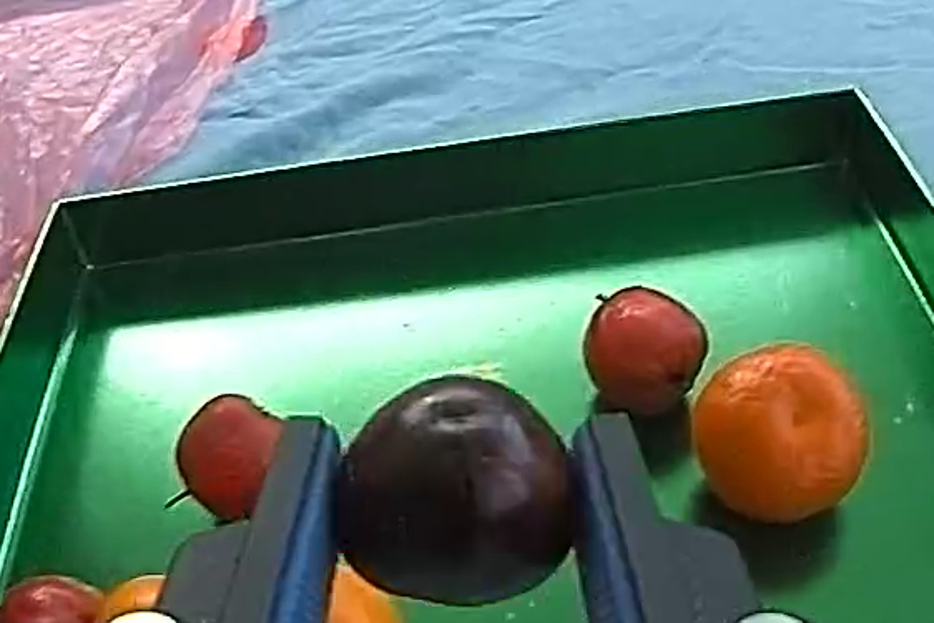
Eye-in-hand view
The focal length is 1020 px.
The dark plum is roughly 0.026 m across.
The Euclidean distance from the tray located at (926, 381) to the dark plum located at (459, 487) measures 0.224 m.
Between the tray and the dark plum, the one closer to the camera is the dark plum.
